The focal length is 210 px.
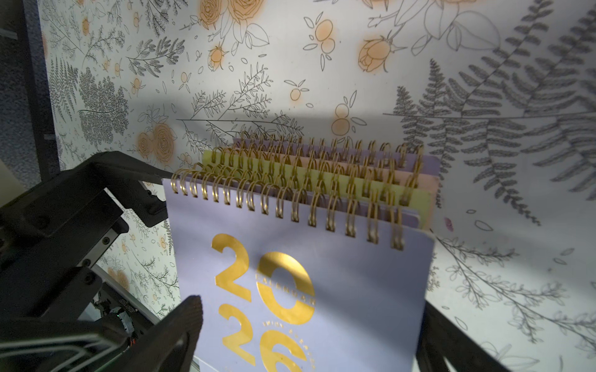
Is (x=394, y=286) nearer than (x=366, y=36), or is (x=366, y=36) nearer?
(x=394, y=286)

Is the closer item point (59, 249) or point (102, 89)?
point (59, 249)

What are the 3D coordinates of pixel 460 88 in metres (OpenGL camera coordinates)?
(0.086, 0.050, -0.113)

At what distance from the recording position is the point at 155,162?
0.257 m

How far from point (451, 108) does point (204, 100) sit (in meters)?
0.201

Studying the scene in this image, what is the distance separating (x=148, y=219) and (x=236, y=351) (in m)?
0.126

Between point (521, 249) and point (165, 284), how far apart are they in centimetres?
36.3

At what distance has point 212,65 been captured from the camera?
19.1cm

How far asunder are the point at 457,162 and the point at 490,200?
0.082 feet

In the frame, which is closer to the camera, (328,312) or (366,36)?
(328,312)

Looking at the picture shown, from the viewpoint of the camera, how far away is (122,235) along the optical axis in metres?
0.327

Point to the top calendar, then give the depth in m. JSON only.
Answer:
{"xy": [339, 273], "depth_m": 0.091}

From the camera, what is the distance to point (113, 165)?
159 millimetres

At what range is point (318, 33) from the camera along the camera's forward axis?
0.143 metres

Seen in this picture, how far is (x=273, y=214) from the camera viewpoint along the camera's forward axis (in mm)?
102

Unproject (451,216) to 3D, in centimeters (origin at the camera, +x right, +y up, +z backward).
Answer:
(8.9, -1.6, -12.3)

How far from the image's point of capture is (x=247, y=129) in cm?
18.3

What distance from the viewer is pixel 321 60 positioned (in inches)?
5.71
